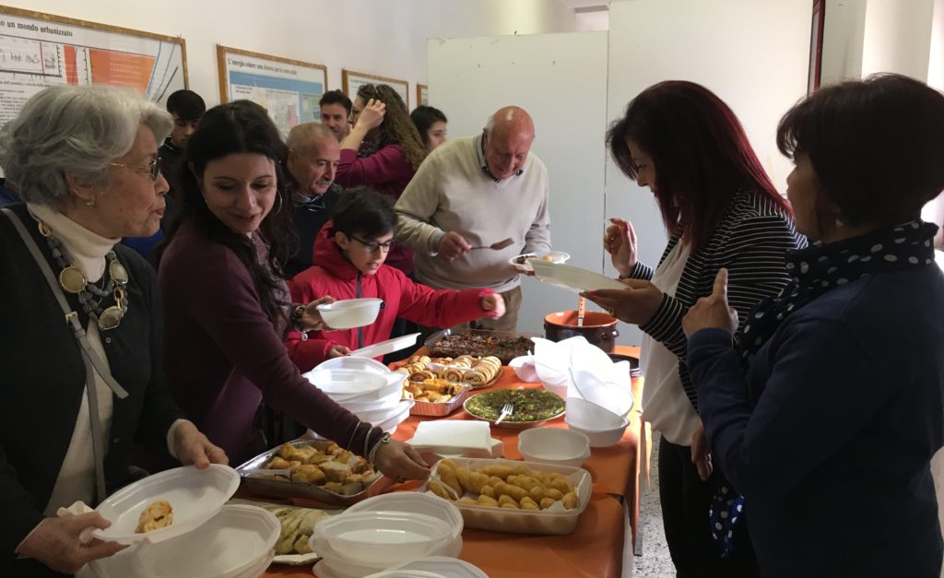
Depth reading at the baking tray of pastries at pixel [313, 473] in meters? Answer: Roughly 1.73m
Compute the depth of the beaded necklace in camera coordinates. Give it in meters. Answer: Roughly 1.56m
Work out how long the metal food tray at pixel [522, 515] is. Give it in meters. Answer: Roughly 0.30m
